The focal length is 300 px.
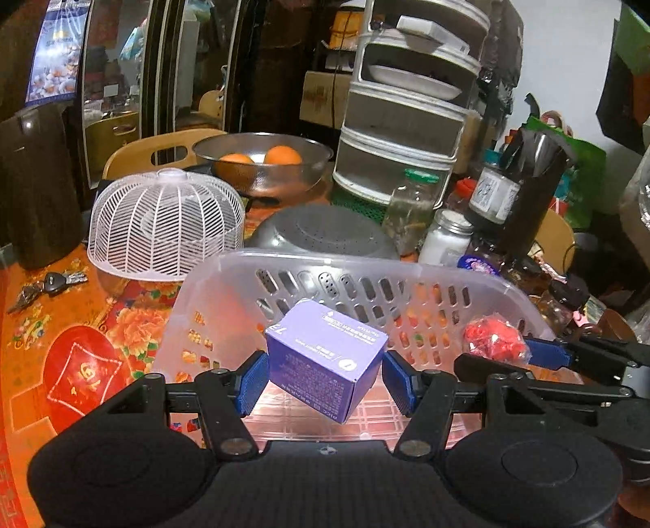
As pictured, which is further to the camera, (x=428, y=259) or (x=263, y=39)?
(x=263, y=39)

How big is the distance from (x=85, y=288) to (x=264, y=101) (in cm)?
101.7

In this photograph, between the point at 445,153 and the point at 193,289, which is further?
the point at 445,153

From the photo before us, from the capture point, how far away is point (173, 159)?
0.701m

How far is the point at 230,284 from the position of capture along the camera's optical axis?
0.715 feet

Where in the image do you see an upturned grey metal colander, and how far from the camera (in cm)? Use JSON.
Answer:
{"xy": [325, 234], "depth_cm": 37.7}

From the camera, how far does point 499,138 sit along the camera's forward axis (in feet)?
2.968

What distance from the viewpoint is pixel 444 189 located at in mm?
485

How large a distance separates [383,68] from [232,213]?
0.358 meters

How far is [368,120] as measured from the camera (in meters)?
0.480

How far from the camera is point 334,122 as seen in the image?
1049 millimetres

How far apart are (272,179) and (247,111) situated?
26.92 inches

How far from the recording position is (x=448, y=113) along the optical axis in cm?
42.6

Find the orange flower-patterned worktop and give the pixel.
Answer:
(36,325)

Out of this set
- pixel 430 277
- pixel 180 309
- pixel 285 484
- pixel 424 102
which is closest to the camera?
pixel 285 484

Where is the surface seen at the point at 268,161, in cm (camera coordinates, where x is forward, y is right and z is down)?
(62.8, -12.5, -28.2)

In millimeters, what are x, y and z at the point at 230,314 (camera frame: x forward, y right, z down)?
(226, -73, 20)

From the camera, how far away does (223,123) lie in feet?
3.206

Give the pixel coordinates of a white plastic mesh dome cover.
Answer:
(164, 228)

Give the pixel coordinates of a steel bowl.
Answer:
(264, 162)

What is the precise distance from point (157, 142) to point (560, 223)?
113.7 centimetres
